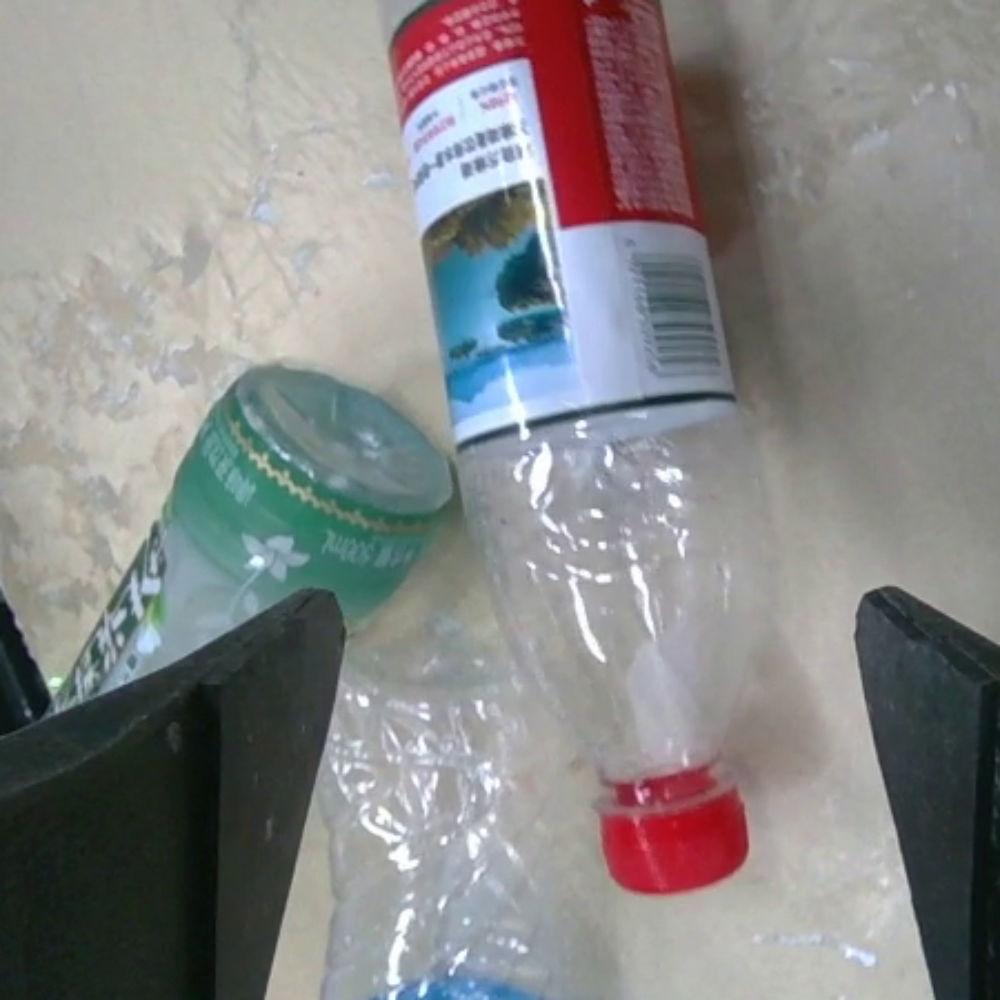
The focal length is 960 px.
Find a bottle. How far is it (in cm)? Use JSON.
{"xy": [605, 445], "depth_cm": 19.1}
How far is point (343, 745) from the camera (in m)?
0.259
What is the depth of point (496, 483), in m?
0.200
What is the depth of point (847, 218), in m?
0.220
